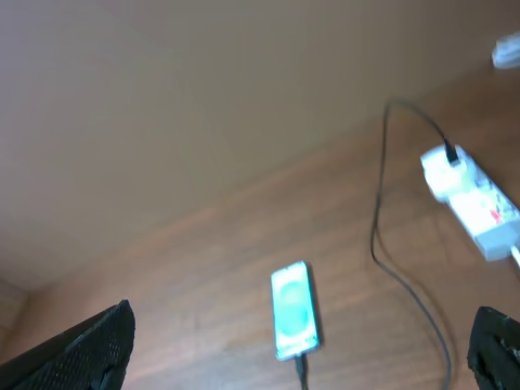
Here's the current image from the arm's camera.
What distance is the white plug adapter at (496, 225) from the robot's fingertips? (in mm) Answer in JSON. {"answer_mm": 437}
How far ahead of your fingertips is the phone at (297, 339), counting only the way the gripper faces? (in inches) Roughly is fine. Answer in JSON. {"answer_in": 12}
